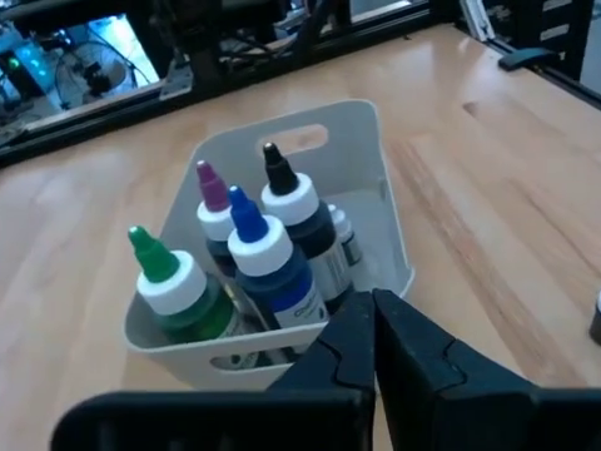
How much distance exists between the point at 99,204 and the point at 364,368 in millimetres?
474

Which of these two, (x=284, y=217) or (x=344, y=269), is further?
(x=344, y=269)

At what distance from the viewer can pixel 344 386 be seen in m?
0.06

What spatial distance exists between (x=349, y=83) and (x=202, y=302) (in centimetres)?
42.0

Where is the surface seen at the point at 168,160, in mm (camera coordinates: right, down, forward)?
(-159, -78, 507)

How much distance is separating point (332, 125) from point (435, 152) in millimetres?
112

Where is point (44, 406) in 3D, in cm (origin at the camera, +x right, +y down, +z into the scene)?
(-17.0, 12.1, 28.0)

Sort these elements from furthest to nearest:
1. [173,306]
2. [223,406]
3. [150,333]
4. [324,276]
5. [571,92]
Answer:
[571,92], [324,276], [150,333], [173,306], [223,406]

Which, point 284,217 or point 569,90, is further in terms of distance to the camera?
point 569,90

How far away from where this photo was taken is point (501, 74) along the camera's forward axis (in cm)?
43.4

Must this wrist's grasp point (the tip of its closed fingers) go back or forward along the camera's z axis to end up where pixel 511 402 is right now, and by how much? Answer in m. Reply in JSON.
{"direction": "back", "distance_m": 0.071}

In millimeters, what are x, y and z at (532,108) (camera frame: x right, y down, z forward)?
(221, -111, 370)

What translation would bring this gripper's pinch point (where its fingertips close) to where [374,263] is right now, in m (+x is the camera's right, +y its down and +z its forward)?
(0.035, 0.007, 0.177)

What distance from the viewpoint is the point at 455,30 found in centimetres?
56.3

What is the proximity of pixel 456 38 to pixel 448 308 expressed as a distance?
0.45m

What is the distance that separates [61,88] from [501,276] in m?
3.63

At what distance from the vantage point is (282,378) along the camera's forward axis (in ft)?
0.20

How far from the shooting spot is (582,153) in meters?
0.30

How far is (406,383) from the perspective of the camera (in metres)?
0.07

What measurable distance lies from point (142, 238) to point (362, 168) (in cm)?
20.2

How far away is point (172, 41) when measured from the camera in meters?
0.59

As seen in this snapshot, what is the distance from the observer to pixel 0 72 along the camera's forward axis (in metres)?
3.90

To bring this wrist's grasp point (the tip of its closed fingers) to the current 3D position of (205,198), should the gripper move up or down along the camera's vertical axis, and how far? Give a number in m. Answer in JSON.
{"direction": "up", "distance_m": 0.033}

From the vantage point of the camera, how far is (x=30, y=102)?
3.98 meters

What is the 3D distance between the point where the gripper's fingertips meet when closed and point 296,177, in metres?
0.11

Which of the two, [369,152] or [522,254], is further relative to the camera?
[369,152]

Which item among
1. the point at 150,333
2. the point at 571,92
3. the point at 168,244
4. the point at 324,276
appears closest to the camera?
the point at 150,333
